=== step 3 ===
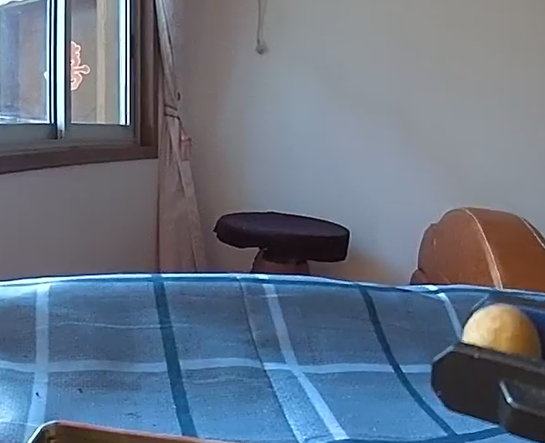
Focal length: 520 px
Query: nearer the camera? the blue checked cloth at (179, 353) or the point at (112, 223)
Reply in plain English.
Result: The blue checked cloth at (179, 353) is closer to the camera.
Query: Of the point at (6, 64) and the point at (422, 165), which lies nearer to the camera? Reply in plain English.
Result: The point at (6, 64) is in front.
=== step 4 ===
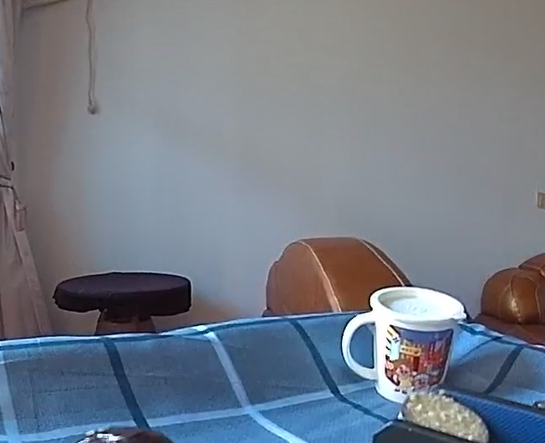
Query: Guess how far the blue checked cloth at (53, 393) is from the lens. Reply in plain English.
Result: 1.2 ft from the camera.
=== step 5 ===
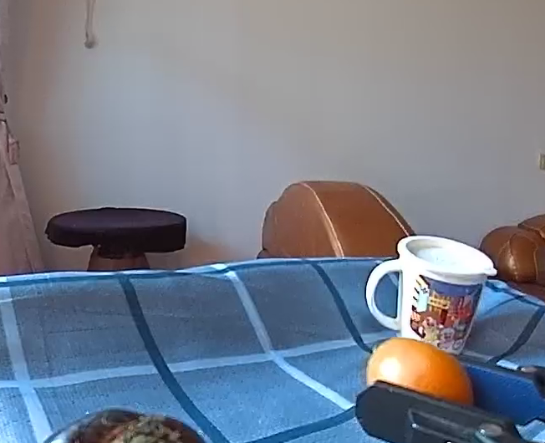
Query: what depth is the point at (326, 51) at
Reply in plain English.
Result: Its depth is about 8.1 ft.
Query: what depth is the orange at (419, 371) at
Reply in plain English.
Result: Around 0.5 ft.
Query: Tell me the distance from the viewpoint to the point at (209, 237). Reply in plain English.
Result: It's 8.3 ft away.
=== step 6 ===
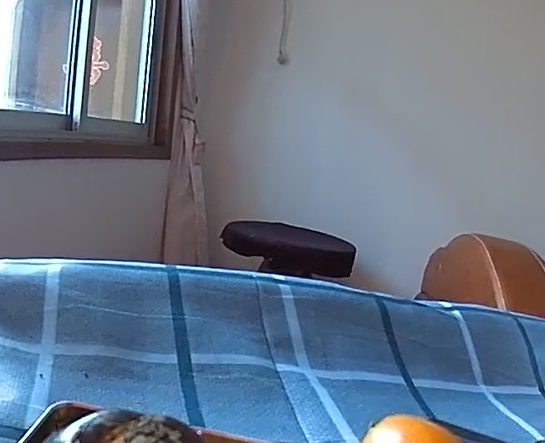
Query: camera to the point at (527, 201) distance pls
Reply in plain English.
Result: Estimated at 7.9 ft.
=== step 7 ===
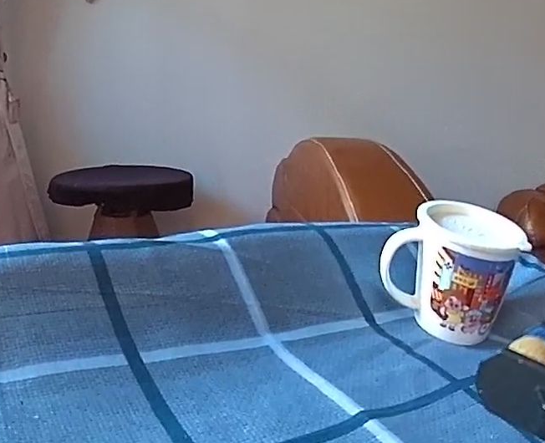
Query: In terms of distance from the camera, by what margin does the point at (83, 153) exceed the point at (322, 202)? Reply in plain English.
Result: The point at (83, 153) sits 2.9 ft further back.
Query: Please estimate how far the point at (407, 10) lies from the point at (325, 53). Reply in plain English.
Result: 1.6 ft or so.
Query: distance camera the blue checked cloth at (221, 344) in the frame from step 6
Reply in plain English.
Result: That's 1.3 ft.
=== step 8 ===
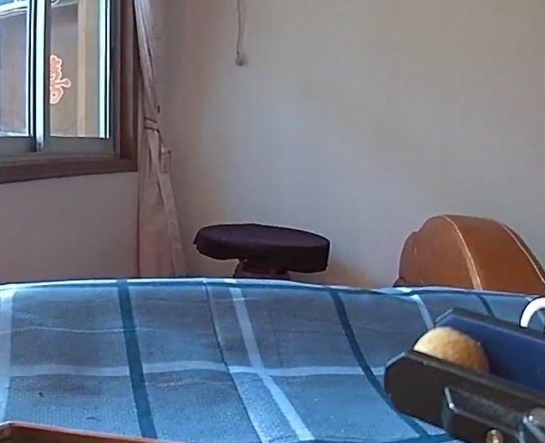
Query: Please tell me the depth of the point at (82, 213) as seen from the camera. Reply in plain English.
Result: It's 6.4 ft away.
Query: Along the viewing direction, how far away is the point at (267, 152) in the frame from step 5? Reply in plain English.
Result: 8.2 ft.
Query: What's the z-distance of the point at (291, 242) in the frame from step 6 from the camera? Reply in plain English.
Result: I'd estimate 7.0 ft.
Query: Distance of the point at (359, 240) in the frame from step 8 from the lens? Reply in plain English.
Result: Estimated at 8.5 ft.
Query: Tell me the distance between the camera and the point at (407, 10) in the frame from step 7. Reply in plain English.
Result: 7.7 ft.
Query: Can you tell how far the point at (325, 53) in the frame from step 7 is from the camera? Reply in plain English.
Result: The point at (325, 53) in the frame from step 7 sits about 7.8 ft away.
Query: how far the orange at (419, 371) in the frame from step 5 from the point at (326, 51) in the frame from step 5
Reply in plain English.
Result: Close to 8.2 ft.
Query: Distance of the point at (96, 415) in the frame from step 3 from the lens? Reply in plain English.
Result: 1.0 ft from the camera.
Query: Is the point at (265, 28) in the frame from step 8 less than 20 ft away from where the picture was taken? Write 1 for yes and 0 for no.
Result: 1
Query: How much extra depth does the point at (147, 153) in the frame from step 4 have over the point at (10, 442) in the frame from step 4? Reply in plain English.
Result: My estimate is 7.2 ft.
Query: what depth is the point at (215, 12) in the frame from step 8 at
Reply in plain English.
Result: It's 8.5 ft away.
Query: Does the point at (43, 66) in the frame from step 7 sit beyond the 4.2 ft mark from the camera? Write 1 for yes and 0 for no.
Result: 1
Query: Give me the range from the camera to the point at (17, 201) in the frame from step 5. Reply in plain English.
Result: Roughly 7.1 ft.
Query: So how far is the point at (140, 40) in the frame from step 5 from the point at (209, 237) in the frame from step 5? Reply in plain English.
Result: 3.4 ft
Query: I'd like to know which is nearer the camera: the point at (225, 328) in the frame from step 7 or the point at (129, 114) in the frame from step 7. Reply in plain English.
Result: That's the point at (225, 328) in the frame from step 7.
